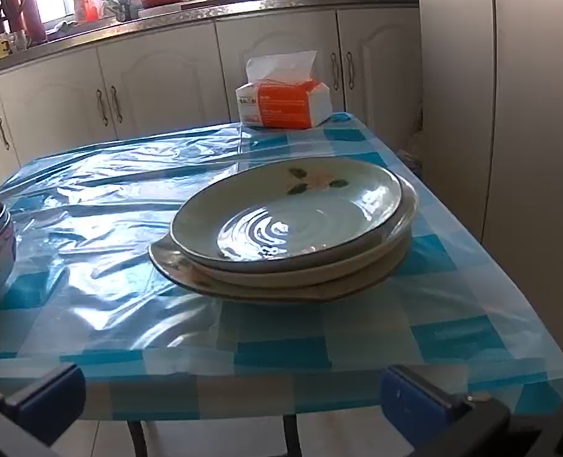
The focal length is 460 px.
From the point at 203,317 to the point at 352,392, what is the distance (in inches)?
4.33

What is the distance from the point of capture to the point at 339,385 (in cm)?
25.1

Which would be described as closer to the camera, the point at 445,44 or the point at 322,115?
the point at 322,115

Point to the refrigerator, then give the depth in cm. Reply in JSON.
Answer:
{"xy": [543, 78], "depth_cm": 62.4}

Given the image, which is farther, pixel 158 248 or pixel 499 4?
pixel 499 4

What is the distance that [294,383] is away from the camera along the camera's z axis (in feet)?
0.824

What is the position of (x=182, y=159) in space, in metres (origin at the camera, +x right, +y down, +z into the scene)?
(-0.130, -0.092, 0.596)

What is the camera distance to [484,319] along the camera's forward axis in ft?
0.909

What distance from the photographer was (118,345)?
0.275 m

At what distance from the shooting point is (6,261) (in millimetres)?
329

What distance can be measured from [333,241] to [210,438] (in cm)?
64.6

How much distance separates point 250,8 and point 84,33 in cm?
52.9

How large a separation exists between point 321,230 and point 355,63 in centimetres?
126.1

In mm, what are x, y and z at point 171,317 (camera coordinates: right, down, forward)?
(-75, 60, 299)

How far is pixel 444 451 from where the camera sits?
2.64 inches

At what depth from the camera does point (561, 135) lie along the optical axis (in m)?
0.612

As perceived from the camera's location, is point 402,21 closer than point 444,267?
No

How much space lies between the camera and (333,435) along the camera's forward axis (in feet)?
2.702
